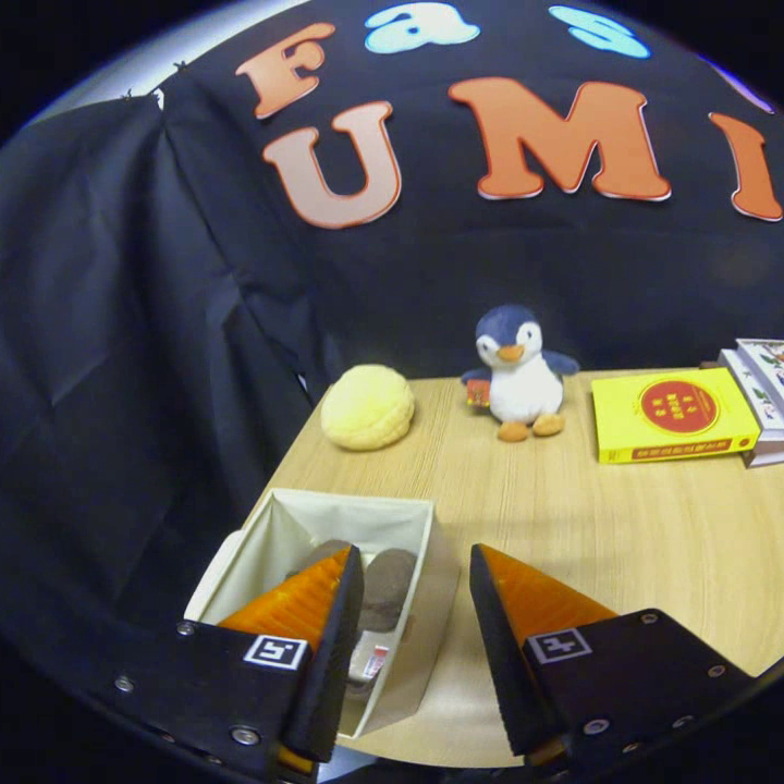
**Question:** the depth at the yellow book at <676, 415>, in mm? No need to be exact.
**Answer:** 444 mm

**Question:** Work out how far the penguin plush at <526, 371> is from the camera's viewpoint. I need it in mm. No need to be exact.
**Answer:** 523 mm

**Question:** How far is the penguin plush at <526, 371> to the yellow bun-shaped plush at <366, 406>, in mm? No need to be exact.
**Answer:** 261 mm

